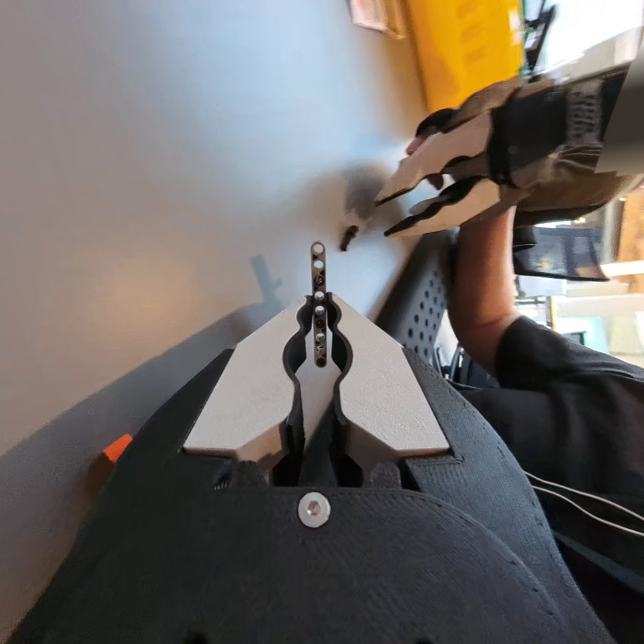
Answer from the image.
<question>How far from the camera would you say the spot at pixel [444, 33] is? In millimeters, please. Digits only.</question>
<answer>336</answer>
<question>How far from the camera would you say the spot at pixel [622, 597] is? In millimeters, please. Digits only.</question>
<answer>188</answer>
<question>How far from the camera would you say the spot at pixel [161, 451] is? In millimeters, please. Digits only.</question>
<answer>64</answer>
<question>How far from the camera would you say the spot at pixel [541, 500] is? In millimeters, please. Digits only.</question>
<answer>238</answer>
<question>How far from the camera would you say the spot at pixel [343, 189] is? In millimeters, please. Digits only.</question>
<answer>222</answer>
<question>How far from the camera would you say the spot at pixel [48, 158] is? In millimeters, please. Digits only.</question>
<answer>88</answer>
